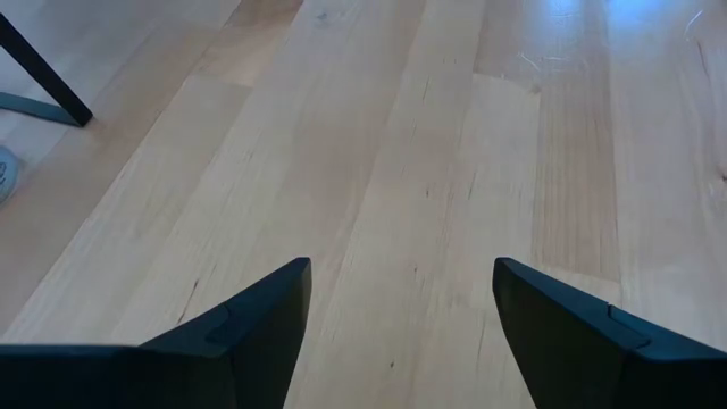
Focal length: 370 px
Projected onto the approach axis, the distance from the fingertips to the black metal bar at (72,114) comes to 12 cm.
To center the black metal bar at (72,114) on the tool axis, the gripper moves 18 cm left and 3 cm up.
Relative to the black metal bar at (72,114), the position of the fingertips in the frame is lower.
